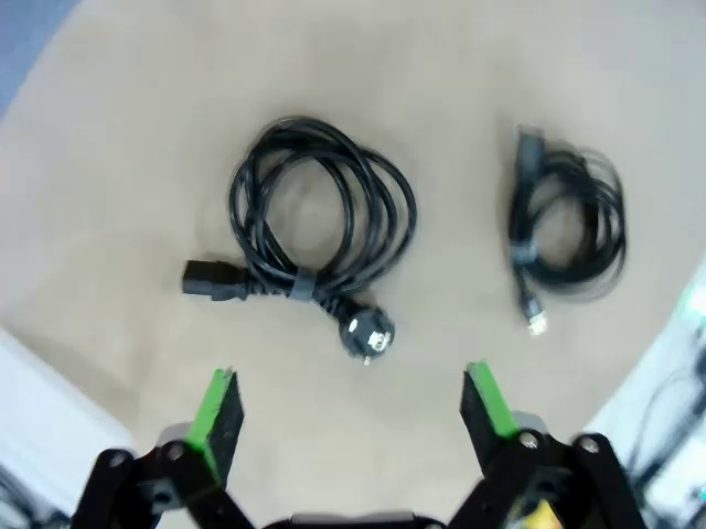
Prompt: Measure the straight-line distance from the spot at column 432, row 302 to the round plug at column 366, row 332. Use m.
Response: Somewhere around 0.065 metres.

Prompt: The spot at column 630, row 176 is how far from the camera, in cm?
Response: 29.3 centimetres.

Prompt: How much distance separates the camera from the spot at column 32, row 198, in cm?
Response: Approximately 21.9 centimetres.

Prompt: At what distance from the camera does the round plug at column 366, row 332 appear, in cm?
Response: About 25.1 centimetres.

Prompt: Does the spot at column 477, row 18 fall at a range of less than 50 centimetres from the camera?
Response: yes

